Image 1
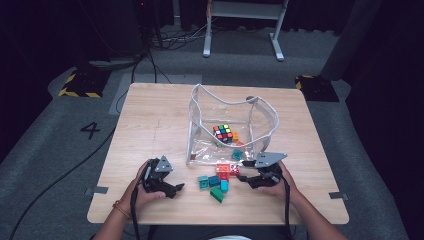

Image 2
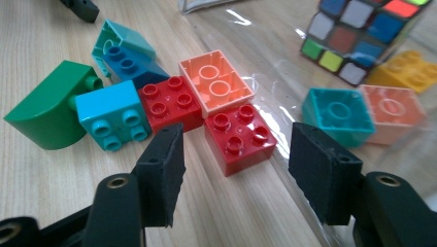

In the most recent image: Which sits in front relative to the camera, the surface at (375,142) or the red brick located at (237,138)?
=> The red brick located at (237,138).
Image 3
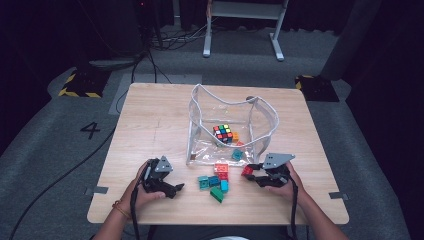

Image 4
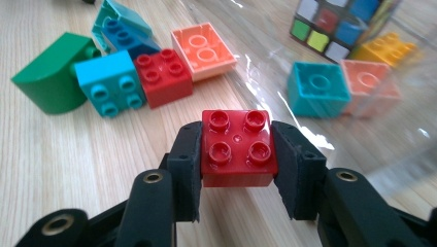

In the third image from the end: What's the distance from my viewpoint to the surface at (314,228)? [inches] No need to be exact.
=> About 5 inches.
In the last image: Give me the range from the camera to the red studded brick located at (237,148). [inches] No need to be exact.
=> About 4 inches.
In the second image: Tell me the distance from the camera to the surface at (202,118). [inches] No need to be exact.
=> About 6 inches.
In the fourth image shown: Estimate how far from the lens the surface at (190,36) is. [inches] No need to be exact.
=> About 7 inches.
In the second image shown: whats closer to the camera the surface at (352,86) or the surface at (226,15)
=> The surface at (352,86).
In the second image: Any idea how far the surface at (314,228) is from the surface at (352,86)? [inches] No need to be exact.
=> About 5 inches.
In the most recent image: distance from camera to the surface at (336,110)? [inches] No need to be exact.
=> About 6 inches.
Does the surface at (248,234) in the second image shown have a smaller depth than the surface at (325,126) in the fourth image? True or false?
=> True.
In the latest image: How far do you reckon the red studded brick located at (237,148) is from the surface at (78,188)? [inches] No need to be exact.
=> About 4 inches.
